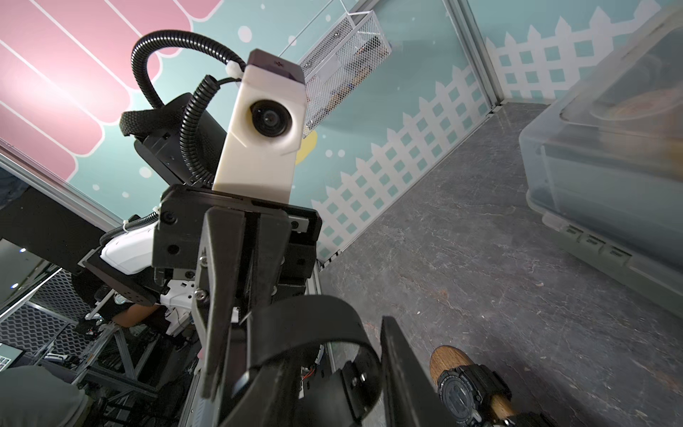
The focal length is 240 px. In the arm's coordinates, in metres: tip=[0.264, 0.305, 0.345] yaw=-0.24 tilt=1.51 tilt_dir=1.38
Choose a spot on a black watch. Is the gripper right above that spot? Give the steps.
Black watch: pixel (468, 384)
Spot straight below the gripper: (337, 343)
Offset right in the picture ≈ -0.006 m (measured parallel to the ground, though from here the point appears right of the landing spot)
Offset up in the picture ≈ 0.071 m (measured parallel to the ground, though from here the point appears below the landing spot)
Picture right, in the arm's axes = (cos(yaw), sin(yaw)) = (cos(-0.24), sin(-0.24)) = (0.971, -0.238)
Picture up, in the arm's axes = (-sin(yaw), cos(yaw)) = (0.238, 0.971)
Move = offset right × picture right + offset up × picture up = -0.006 × (0.971, -0.238) + 0.071 × (0.238, 0.971) = (0.011, 0.070) m
Goal = tip + move = (0.264, 0.305) + (0.011, 0.070) = (0.275, 0.375) m
Distance to move = √(0.011² + 0.070²) = 0.071 m
Lined up (within 0.02 m)? 0.071 ≥ 0.02, so no
